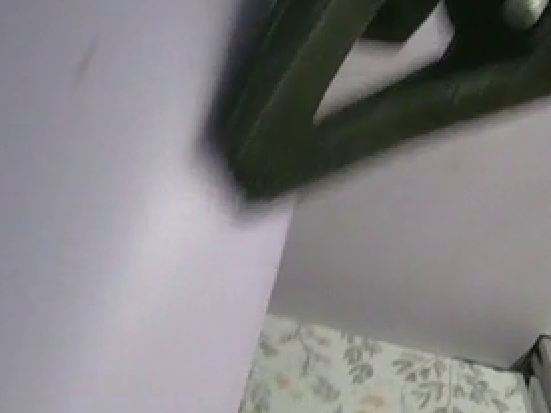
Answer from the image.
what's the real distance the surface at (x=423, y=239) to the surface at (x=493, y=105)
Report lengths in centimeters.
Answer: 63.4 cm
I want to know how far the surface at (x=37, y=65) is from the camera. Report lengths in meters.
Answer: 0.125 m
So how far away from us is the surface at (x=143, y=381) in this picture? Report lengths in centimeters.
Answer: 11.9 cm
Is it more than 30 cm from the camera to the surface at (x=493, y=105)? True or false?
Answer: false
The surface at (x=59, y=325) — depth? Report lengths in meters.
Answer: 0.114 m
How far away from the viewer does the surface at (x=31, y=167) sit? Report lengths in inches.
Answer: 4.7 in
